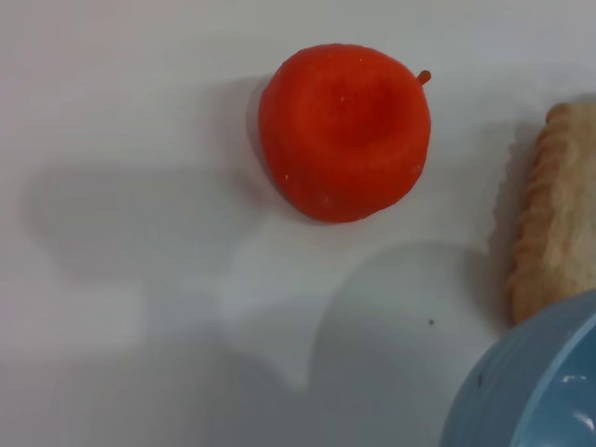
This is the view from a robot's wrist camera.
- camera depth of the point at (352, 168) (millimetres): 242
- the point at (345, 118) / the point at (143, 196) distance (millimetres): 98
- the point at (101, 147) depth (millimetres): 264
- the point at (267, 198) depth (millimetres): 279
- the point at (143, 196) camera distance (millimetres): 261
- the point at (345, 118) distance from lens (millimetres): 251
